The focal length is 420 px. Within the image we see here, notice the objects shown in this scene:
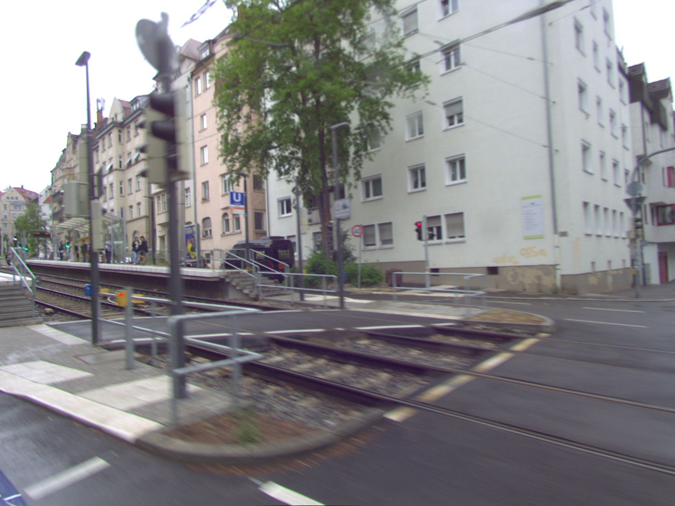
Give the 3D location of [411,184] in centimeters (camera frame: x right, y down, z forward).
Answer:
(401, -365, 2325)

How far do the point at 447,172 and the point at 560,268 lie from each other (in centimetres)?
692

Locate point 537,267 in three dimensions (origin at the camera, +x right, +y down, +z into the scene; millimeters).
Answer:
(8536, 624, 18610)

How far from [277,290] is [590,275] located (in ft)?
46.7

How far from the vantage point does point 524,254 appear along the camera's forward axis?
1896 centimetres

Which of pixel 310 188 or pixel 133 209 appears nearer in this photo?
pixel 310 188

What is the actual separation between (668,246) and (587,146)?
2311 centimetres

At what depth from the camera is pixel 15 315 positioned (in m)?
9.92

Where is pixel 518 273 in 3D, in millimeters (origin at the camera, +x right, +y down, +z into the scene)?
(7967, 885, 19155)

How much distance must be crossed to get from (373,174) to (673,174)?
25.0 m

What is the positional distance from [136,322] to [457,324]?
7.74m

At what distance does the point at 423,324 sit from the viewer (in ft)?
31.6

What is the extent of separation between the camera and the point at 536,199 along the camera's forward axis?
18601mm

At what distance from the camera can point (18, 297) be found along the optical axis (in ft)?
35.8

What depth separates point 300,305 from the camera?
538 inches

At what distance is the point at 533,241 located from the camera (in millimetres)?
18712

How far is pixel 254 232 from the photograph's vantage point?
113 ft

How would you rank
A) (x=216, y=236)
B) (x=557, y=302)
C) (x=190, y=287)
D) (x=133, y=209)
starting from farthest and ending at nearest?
(x=133, y=209)
(x=216, y=236)
(x=190, y=287)
(x=557, y=302)

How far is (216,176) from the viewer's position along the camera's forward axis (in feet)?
121

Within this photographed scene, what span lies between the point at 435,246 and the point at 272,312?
470 inches

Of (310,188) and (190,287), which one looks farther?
(310,188)

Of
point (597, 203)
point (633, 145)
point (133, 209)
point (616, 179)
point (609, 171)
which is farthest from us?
point (133, 209)

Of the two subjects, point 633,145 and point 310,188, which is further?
point 633,145
